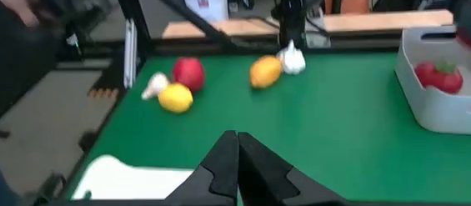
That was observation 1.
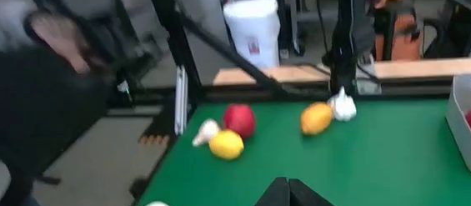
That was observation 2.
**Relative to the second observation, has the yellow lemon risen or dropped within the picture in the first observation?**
Risen

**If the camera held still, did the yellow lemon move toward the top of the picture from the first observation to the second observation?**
No

